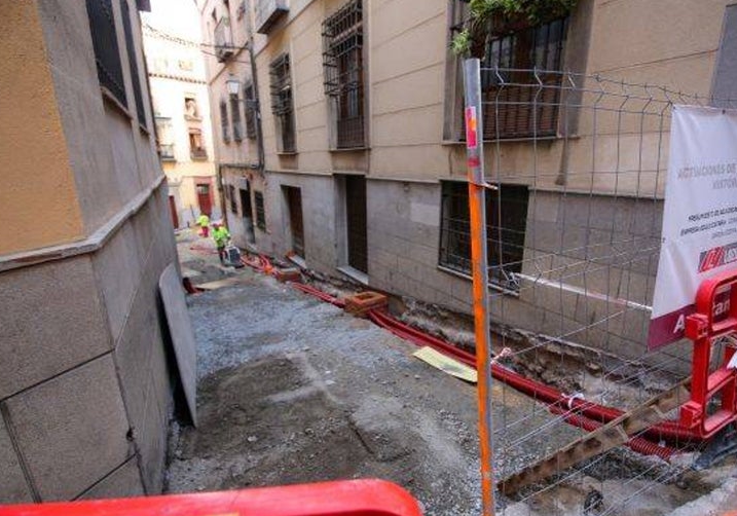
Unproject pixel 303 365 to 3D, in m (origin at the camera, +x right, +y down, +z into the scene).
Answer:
(-0.83, 1.37, 4.84)

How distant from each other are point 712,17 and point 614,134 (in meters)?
0.99

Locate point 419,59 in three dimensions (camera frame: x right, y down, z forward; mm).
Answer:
(745, -2894, 5505)

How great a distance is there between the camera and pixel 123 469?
2.05 m

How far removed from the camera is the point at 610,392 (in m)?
3.61

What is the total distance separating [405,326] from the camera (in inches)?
255

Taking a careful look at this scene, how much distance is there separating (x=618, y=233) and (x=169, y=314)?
455 centimetres

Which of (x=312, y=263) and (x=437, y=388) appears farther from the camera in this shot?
(x=312, y=263)

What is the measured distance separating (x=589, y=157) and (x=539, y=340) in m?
2.14

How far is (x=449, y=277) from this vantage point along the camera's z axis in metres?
5.73

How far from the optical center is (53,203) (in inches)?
66.1

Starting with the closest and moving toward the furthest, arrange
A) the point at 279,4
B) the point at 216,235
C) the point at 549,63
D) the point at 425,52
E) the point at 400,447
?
the point at 400,447, the point at 549,63, the point at 425,52, the point at 279,4, the point at 216,235

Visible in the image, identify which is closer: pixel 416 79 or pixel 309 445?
pixel 309 445

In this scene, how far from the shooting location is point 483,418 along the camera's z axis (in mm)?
1524

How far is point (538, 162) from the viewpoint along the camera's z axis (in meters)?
4.30

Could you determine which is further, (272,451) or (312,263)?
(312,263)

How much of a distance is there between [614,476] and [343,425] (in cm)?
226

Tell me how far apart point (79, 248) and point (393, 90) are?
5.47 metres

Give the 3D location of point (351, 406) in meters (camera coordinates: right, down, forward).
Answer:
(-0.18, 1.53, 3.90)

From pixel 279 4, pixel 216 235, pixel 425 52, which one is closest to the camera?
pixel 425 52

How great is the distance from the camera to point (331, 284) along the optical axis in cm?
949

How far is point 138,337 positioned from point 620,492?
11.7 feet

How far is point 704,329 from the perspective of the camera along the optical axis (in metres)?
2.02
